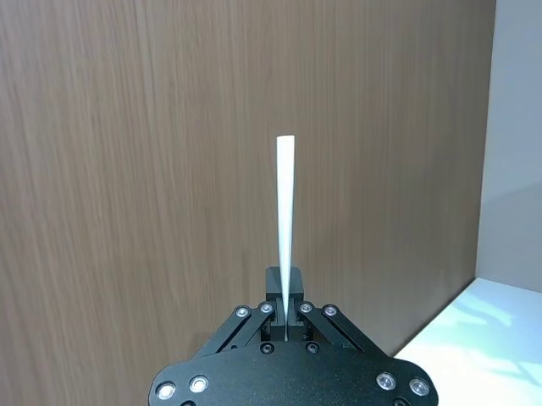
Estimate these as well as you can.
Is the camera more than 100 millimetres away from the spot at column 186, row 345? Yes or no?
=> yes
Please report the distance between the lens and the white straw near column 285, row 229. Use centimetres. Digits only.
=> 16
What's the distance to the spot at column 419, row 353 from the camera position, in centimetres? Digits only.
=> 55
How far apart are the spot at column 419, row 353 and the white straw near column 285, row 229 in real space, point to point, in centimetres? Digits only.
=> 51
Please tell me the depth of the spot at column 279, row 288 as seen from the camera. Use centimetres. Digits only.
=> 16
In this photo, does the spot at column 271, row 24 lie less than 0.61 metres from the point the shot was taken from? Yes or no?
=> yes
